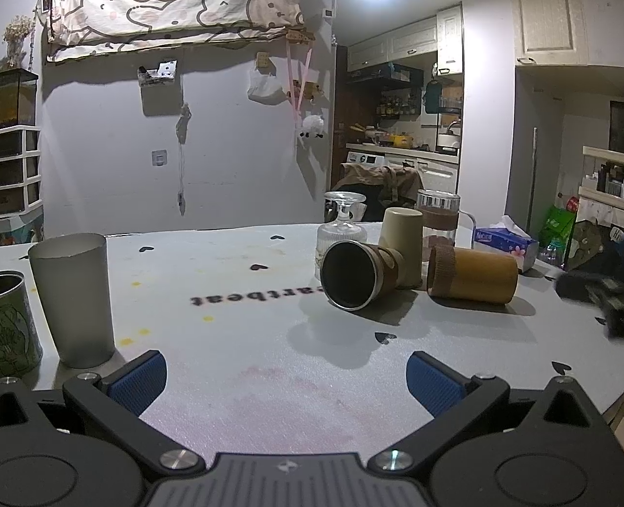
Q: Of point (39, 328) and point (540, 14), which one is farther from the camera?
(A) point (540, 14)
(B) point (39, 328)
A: A
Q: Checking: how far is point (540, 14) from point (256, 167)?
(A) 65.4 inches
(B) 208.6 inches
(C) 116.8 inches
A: A
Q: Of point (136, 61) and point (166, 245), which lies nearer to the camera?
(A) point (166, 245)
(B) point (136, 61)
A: A
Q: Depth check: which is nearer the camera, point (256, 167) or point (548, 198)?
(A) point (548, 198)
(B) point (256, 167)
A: B
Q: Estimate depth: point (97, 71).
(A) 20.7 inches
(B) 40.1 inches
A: B
